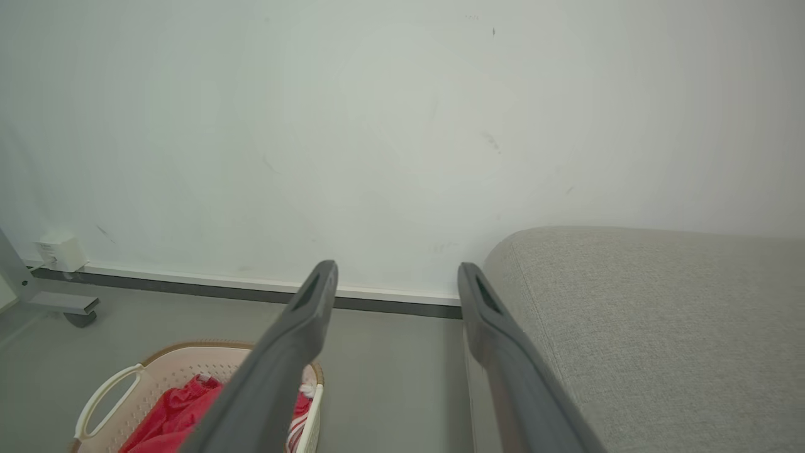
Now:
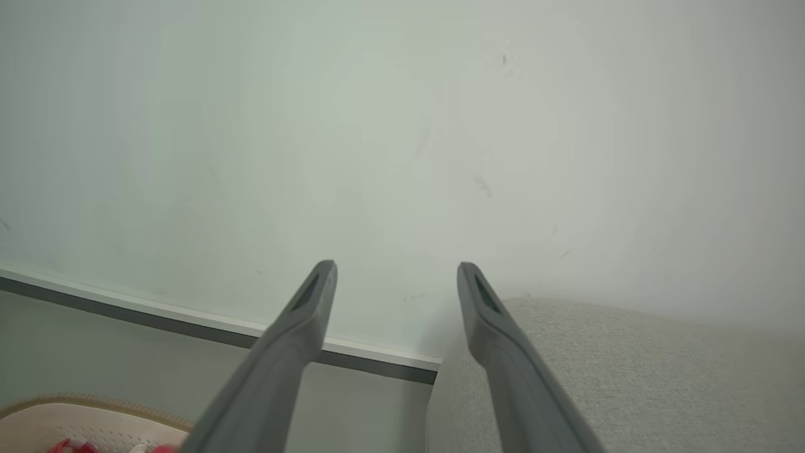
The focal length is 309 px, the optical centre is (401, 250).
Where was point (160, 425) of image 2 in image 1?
hidden
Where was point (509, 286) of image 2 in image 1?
[522, 225]
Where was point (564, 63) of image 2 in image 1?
[542, 24]
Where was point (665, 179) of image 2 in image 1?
[647, 111]
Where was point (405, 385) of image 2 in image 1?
[444, 323]
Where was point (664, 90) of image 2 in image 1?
[634, 32]
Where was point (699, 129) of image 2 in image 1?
[672, 61]
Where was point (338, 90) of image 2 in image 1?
[357, 79]
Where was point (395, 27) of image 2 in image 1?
[397, 19]
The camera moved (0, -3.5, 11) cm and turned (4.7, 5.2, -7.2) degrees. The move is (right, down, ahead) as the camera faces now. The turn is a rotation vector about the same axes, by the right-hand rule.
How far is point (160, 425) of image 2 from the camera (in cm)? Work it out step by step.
In image 1: hidden, so can't triangulate
Depth ≈ 36.1 cm
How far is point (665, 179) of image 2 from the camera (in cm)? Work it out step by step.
In image 1: (647, 111)
Lens distortion: too large to triangulate
Depth ≈ 43.3 cm
